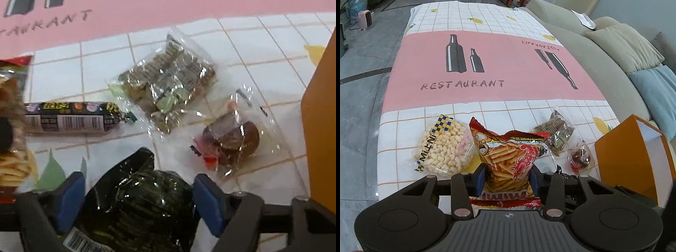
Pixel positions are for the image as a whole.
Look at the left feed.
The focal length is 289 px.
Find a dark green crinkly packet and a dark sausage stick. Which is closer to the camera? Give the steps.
Dark green crinkly packet: at (144, 209), depth ≈ 13.0 cm
Dark sausage stick: at (72, 118), depth ≈ 20.3 cm
Comparison: 13.0 < 20.3
Closer: dark green crinkly packet
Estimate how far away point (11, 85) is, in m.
0.141
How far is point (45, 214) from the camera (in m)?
0.079
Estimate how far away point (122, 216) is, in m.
0.130
